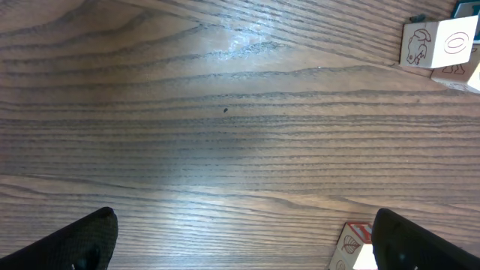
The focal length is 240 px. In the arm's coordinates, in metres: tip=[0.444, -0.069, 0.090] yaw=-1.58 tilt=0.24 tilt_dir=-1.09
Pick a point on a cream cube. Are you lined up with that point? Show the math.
Cream cube: pixel (437, 42)
Where the gripper would land: (212, 138)
Gap right in the picture ≈ 0.147 m
Gap up in the picture ≈ 0.069 m
Picture right, in the arm's axes = (cos(yaw), sin(yaw)) = (cos(-1.58), sin(-1.58)) = (-0.009, -1.000)
Picture up, in the arm's axes = (-sin(yaw), cos(yaw)) = (1.000, -0.009)
Move = gap right × picture right + gap up × picture up = 0.147 × (-0.009, -1.000) + 0.069 × (1.000, -0.009) = (0.068, -0.148) m
Target = tip + move = (0.444, -0.069) + (0.068, -0.148) = (0.512, -0.217) m
Length of the move = √(0.068² + (-0.148)²) = 0.163 m
Lined up (within 0.02 m)? 0.163 ≥ 0.02, so no
